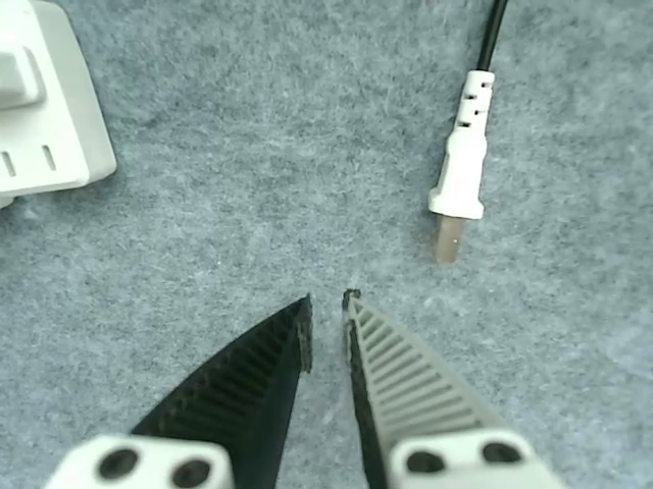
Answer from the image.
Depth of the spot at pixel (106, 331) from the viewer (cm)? Roughly 17.3 cm.
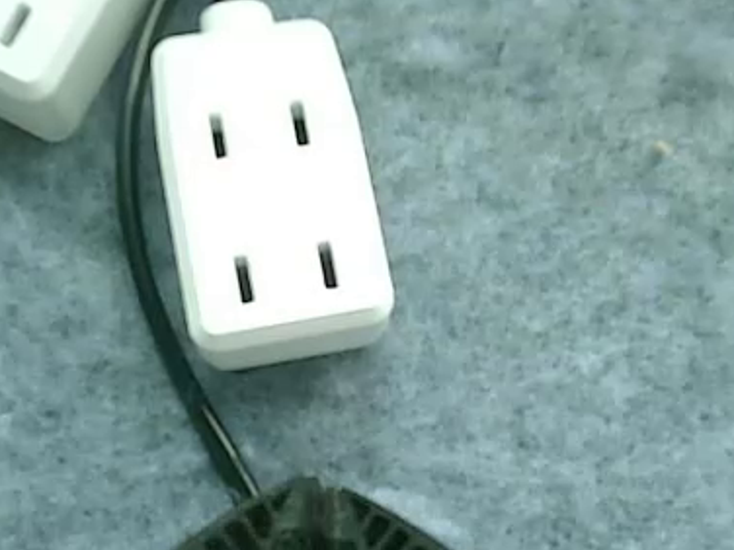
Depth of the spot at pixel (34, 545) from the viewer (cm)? Roughly 13.2 cm.
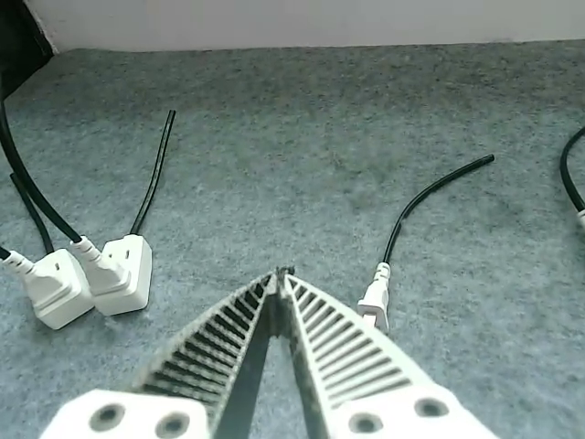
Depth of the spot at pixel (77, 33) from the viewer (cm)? Roughly 50.7 cm.
